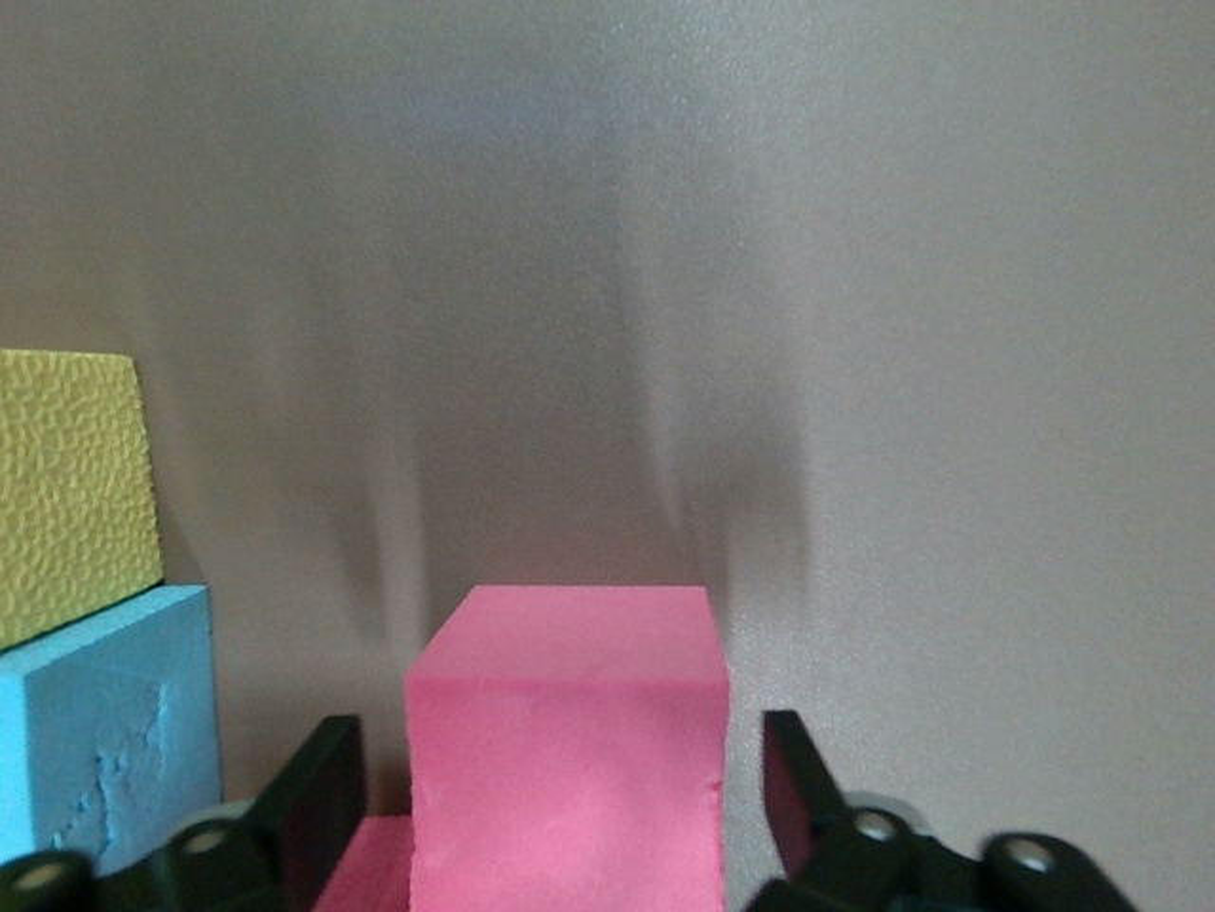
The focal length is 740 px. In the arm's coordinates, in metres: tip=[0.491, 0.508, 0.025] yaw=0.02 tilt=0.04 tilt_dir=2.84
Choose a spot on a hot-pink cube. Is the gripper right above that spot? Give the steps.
Hot-pink cube: pixel (566, 730)
Spot straight below the gripper: (563, 726)
Gap right in the image ≈ 0.004 m
Gap up in the image ≈ 0.015 m
Image right, in the arm's axes = (cos(yaw), sin(yaw)) = (cos(0.02), sin(0.02)) = (1.000, 0.020)
Image up, in the arm's axes = (-sin(yaw), cos(yaw)) = (-0.020, 1.000)
Move = gap right × image right + gap up × image up = 0.004 × (1.000, 0.020) + 0.015 × (-0.020, 1.000) = (0.004, 0.015) m
Goal = tip + move = (0.491, 0.508) + (0.004, 0.015) = (0.495, 0.523) m
Distance to move = √(0.004² + 0.015²) = 0.016 m
Lined up (within 0.02 m)? 0.016 < 0.02, so yes
